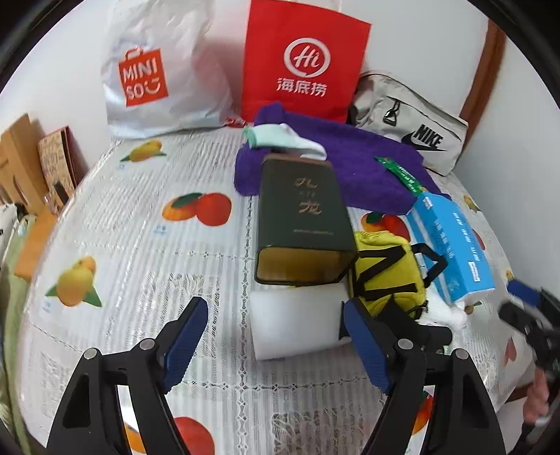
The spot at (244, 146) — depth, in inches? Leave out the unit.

9.4

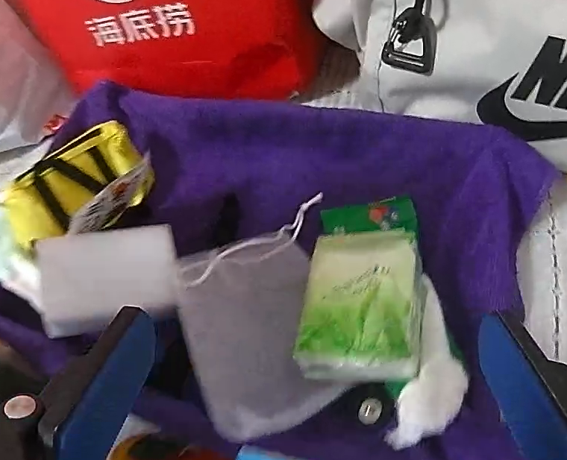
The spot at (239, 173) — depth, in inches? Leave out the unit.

12.6

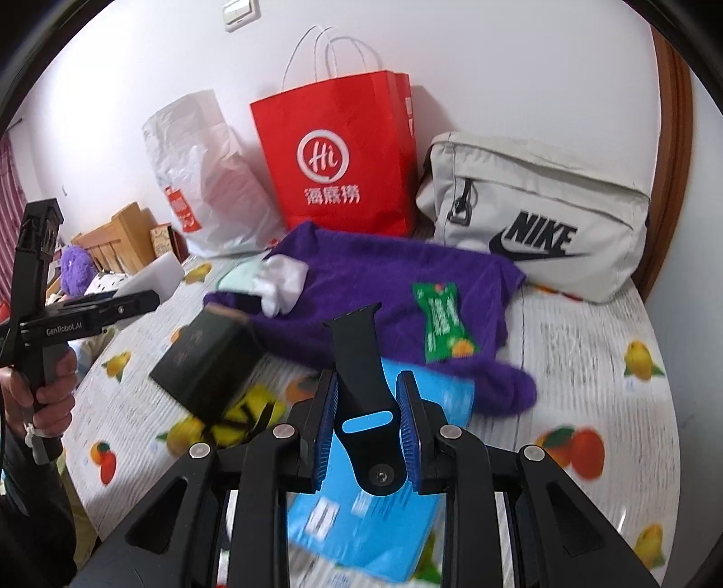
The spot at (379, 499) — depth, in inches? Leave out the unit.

5.5

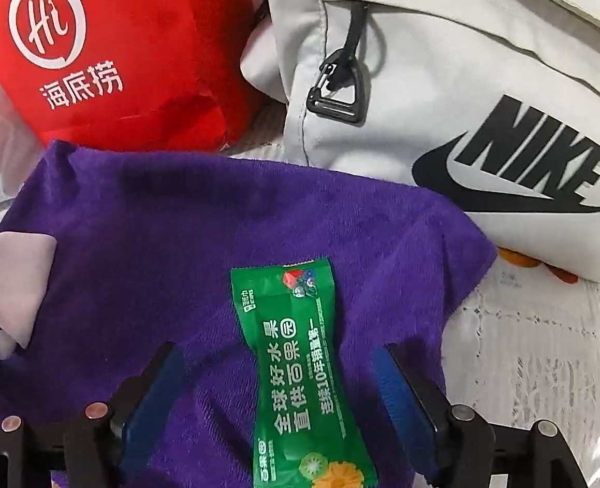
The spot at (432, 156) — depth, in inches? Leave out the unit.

5.8

